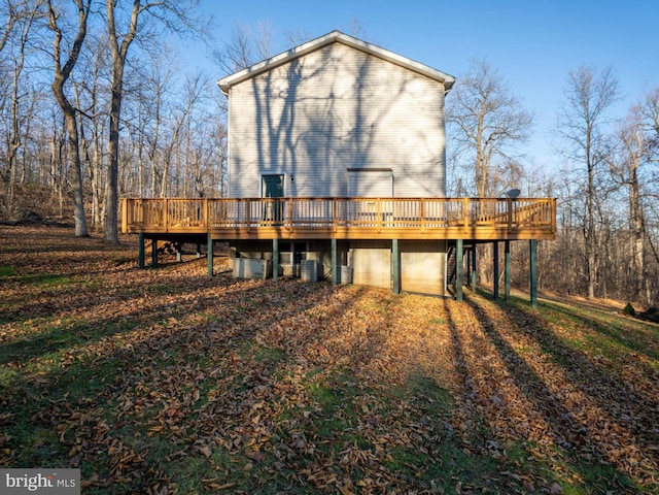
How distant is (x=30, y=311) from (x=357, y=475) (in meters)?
6.59

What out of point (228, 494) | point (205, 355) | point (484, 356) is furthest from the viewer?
point (484, 356)

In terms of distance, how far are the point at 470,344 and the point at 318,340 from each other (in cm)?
344

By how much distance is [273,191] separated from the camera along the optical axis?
1359cm

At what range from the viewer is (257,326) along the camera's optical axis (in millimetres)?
7031

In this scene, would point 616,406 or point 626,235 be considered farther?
point 626,235

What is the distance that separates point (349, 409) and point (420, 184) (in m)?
10.1

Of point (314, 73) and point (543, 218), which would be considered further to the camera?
point (314, 73)

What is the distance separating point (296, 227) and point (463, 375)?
7038mm

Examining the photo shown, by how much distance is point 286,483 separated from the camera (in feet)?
11.1

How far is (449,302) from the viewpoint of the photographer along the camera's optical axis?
1091cm

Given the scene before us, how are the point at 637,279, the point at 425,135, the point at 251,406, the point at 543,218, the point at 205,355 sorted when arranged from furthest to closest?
the point at 637,279, the point at 425,135, the point at 543,218, the point at 205,355, the point at 251,406

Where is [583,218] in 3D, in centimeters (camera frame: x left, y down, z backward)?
(-2032, -235, -2795)

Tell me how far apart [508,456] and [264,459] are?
2.85 m

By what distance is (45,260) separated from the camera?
1052 centimetres

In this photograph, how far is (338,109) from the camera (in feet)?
44.5

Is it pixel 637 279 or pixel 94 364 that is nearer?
pixel 94 364

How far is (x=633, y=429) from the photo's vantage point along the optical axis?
16.2 ft

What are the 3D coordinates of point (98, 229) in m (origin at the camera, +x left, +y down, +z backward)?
(14.63, -1.14, -22.09)

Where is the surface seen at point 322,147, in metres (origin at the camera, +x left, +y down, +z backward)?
(0.26, -3.85, -13.53)

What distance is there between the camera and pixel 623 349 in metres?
8.40

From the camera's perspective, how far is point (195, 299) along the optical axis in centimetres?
833

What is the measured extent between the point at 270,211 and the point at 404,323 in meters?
5.77
